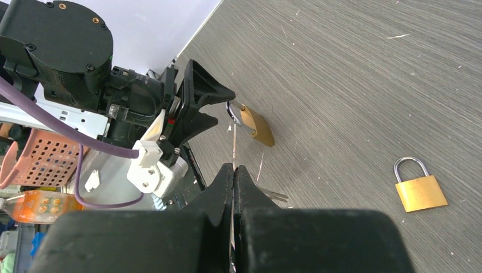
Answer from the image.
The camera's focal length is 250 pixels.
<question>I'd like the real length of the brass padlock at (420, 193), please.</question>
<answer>That's around 58 mm.</answer>
